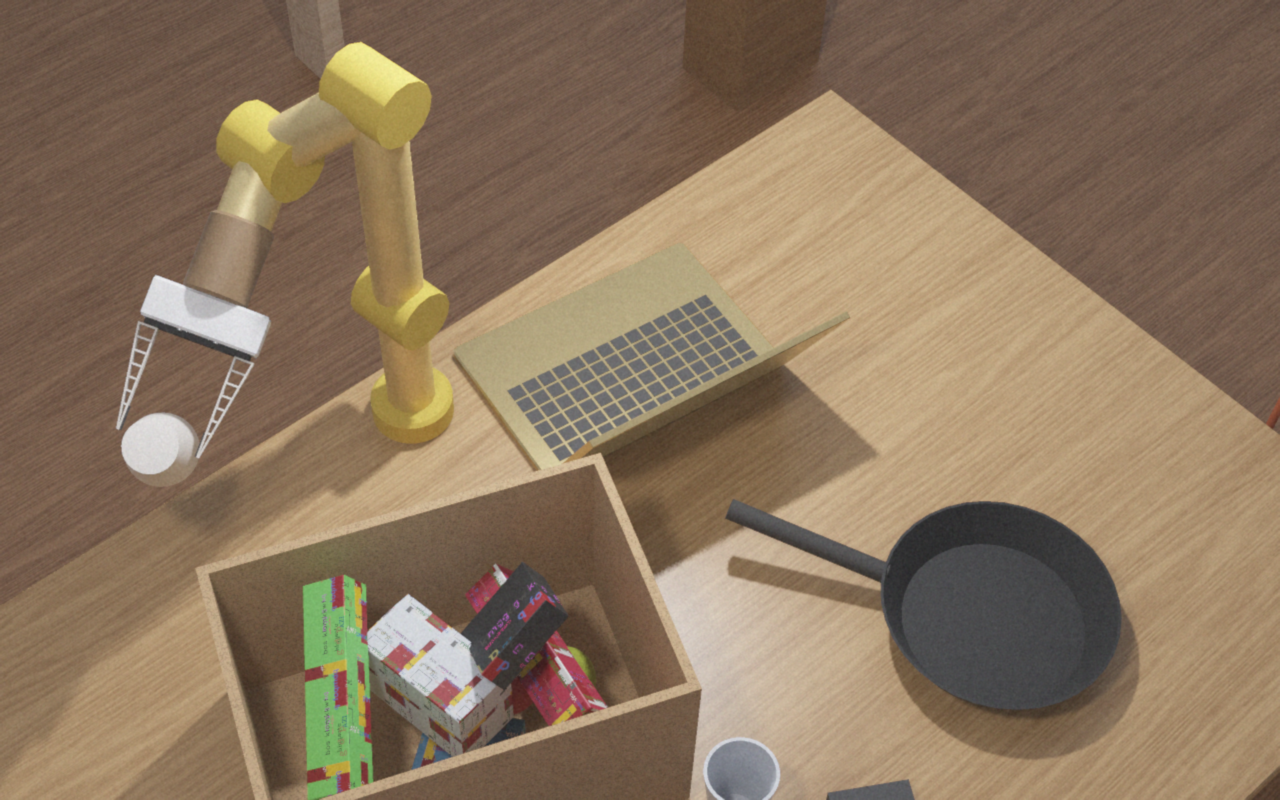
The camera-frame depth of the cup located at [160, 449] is 1.6 metres.
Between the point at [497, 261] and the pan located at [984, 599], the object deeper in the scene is the point at [497, 261].
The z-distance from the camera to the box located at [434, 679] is 1.6 metres.
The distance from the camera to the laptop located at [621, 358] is 2.0 metres.
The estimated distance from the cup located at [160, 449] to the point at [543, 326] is 0.6 metres.
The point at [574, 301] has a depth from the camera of 2.1 metres.
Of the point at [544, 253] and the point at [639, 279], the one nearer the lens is the point at [639, 279].
